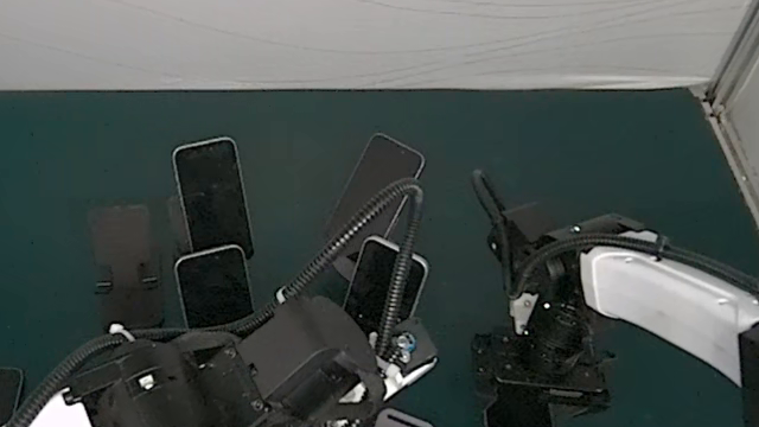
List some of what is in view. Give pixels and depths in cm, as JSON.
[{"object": "purple back-right phone", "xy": [388, 172], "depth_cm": 100.3}, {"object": "black back-left phone", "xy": [209, 173], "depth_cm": 95.9}]
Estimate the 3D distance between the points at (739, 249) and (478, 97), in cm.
39.4
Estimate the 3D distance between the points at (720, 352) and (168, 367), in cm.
35.6
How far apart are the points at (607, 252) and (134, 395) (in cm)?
39.7
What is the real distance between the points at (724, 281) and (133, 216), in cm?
59.3
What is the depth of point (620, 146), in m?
1.22
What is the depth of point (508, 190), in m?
1.16
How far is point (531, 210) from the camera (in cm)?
81.8
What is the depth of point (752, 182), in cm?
121.2
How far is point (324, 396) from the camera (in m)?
0.51
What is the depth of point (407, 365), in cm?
59.3
